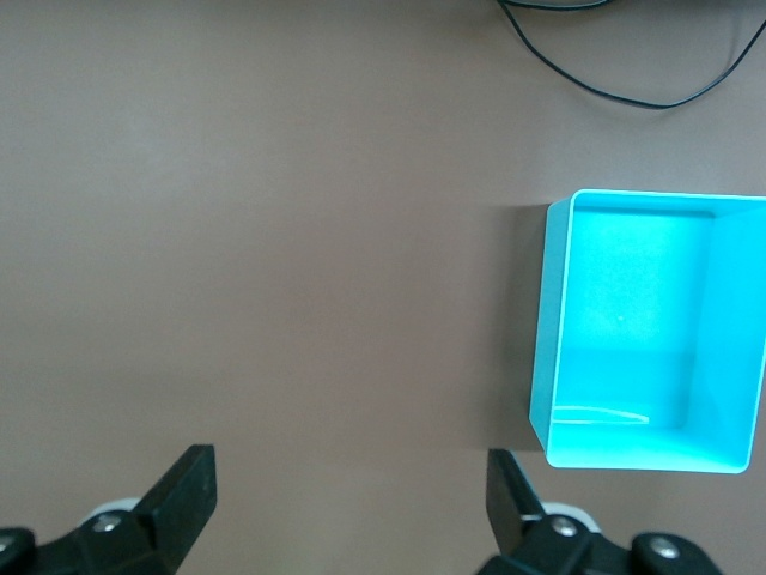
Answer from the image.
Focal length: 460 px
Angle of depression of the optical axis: 82°
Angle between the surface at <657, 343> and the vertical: 90°
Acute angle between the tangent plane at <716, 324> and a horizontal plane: 85°
